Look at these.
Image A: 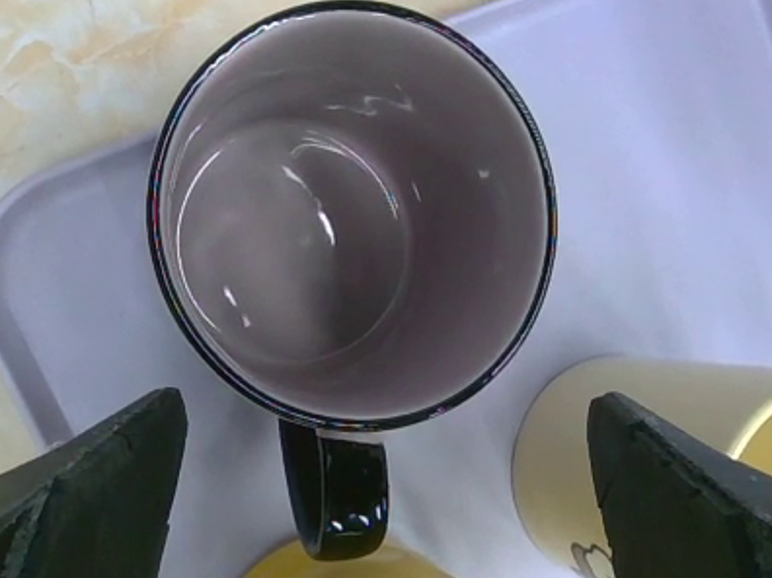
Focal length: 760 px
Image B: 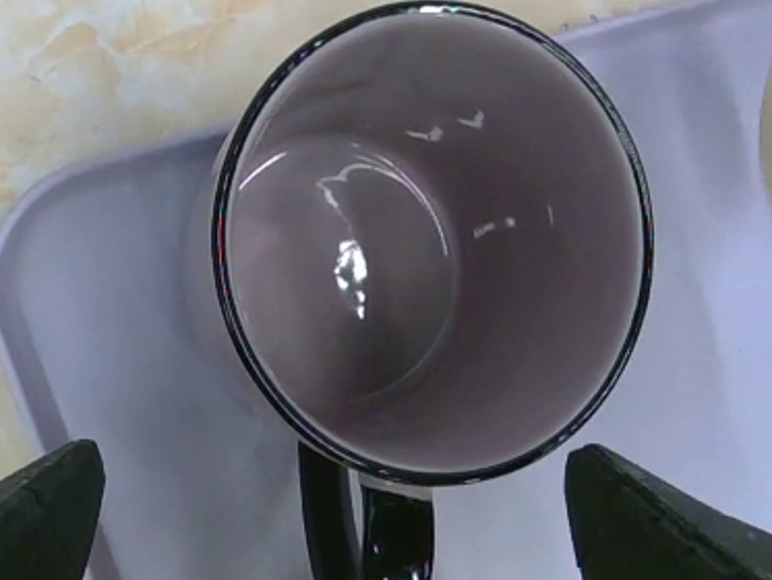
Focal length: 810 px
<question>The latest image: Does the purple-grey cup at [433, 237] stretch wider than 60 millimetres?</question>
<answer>yes</answer>
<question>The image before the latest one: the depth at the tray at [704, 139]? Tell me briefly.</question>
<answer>The camera sees the tray at [704, 139] at a depth of 289 millimetres.</answer>
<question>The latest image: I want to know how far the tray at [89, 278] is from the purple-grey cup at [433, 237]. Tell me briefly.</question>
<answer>The distance of the tray at [89, 278] from the purple-grey cup at [433, 237] is about 95 millimetres.</answer>
